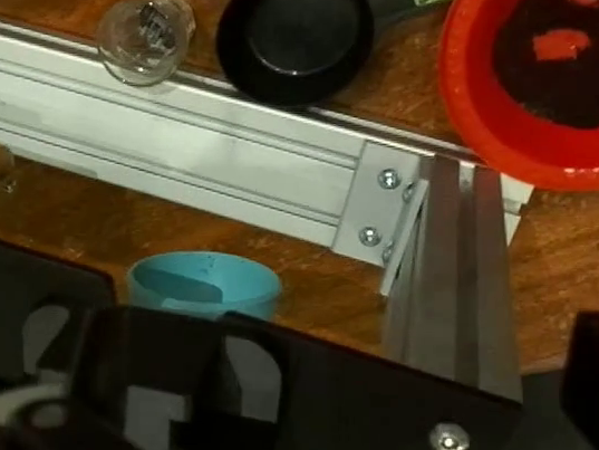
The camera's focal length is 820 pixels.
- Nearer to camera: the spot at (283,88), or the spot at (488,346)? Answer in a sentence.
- Weighing the spot at (283,88) against the spot at (488,346) for camera distance, the nearer is the spot at (488,346).
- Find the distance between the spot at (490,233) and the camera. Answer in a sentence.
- From the lens, the spot at (490,233) is about 41 cm away.
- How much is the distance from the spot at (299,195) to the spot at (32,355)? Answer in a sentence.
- The direct distance between the spot at (299,195) and the spot at (32,355) works out to 24 cm.
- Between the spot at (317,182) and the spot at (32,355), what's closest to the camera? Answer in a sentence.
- Between the spot at (317,182) and the spot at (32,355), the one that comes first in depth is the spot at (32,355).
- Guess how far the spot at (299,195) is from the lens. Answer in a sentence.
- In this image, the depth of the spot at (299,195) is roughly 51 cm.
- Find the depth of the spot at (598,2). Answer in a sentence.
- Along the camera's viewing axis, the spot at (598,2) is 48 cm out.
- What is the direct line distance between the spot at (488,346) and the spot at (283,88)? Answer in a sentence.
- The distance separating the spot at (488,346) and the spot at (283,88) is roughly 24 cm.
